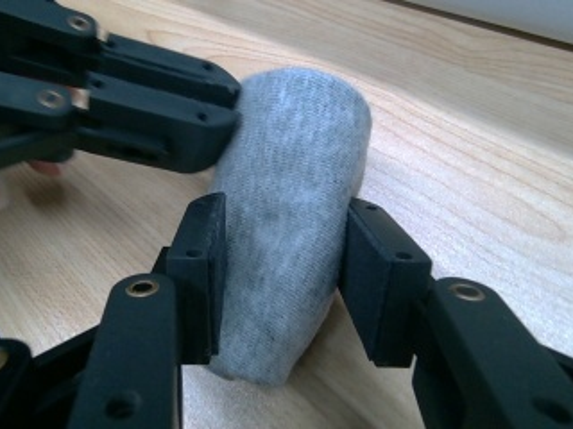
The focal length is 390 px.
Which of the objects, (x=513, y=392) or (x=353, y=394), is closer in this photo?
(x=513, y=392)

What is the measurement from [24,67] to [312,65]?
108mm

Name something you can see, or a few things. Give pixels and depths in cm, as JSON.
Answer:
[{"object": "grey sock", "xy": [287, 206], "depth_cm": 8.4}]

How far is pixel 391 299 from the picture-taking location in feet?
0.228

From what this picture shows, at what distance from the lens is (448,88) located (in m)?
0.149

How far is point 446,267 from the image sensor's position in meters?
0.117

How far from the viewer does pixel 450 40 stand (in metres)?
0.160

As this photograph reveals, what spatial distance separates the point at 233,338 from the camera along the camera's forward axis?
8.2 cm

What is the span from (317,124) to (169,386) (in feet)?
0.200

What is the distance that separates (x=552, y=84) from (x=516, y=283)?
0.250 feet

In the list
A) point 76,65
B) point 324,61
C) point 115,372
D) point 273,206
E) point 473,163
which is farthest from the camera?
point 324,61

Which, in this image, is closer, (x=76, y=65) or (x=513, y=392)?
(x=513, y=392)

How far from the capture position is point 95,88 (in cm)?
9.2

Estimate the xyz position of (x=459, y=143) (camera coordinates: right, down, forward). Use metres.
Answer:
(0.058, -0.024, 0.136)

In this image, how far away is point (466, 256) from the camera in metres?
0.117

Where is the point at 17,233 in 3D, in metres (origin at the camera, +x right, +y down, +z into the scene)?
(-0.109, 0.008, 0.147)

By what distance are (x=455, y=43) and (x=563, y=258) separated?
92mm

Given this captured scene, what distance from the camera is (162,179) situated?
14.9cm
